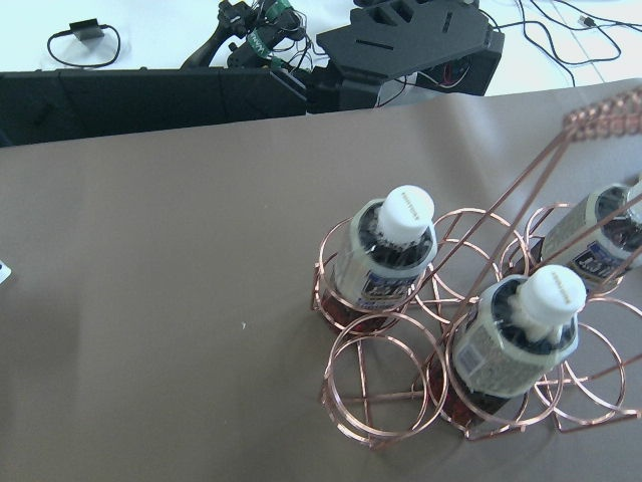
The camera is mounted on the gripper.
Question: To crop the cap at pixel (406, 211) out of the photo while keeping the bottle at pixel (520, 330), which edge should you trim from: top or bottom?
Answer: top

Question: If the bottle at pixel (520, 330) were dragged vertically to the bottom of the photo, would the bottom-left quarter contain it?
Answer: no

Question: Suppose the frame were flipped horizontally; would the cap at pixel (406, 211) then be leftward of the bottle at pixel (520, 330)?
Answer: no

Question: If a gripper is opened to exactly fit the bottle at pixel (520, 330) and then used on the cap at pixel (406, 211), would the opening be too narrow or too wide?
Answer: too wide

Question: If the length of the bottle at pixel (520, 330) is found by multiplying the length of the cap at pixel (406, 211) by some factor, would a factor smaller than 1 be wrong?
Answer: yes

